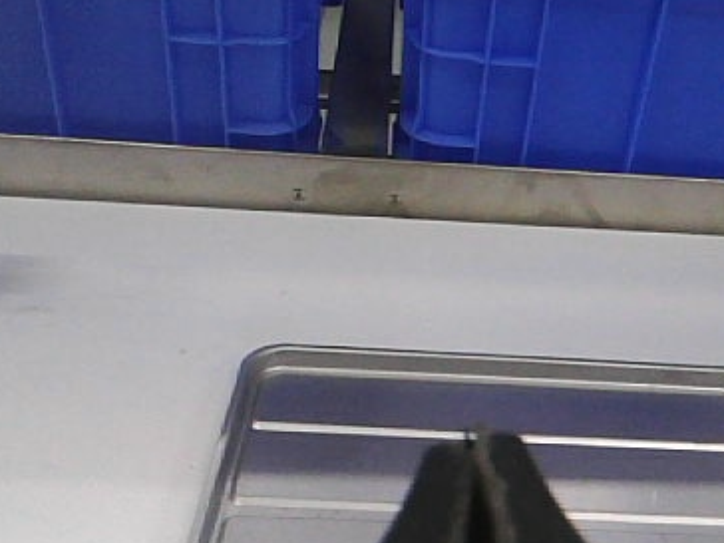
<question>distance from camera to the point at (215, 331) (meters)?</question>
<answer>0.48</answer>
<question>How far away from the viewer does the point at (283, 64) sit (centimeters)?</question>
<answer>56</answer>
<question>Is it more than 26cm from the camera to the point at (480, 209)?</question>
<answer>Yep</answer>
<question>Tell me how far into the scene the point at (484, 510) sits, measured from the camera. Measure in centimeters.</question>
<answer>9</answer>
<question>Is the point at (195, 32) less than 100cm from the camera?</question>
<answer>Yep</answer>
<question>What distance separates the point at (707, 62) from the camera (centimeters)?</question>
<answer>54</answer>
